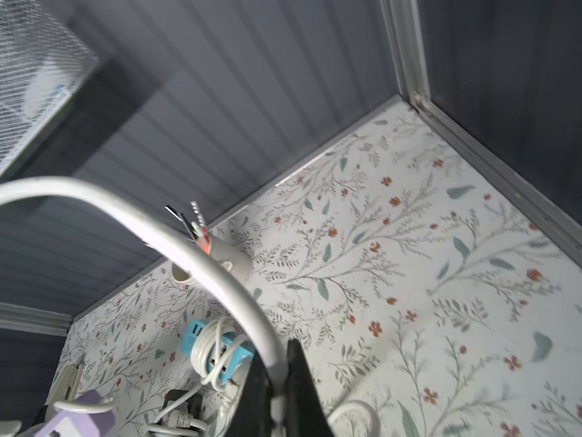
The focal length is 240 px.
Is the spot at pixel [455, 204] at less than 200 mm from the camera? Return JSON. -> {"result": false}
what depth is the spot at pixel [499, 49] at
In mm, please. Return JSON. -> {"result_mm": 263}
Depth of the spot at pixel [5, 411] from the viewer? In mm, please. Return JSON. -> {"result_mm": 626}
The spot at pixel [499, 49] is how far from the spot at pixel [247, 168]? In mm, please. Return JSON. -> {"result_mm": 427}
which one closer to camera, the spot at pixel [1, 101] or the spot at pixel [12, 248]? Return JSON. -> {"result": "spot at pixel [1, 101]"}
